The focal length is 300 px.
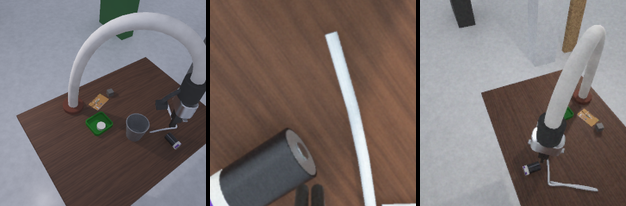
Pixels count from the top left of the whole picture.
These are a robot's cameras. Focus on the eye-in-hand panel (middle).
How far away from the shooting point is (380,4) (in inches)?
6.66

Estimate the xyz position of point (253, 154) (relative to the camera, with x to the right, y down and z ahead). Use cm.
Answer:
(-3.3, 2.9, 17.0)

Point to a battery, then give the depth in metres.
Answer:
(257,179), 0.163 metres

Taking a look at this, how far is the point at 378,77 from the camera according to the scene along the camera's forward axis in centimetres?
17.9

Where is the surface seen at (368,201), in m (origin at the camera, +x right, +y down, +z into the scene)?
(0.035, 0.062, 0.192)

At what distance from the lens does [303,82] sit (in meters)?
0.182

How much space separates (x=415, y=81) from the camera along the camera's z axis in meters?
0.179

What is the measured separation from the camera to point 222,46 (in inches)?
7.02

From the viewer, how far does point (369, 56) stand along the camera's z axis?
17.6 cm

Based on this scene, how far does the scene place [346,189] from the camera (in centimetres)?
19.8

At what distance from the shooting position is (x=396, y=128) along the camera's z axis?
0.612 feet
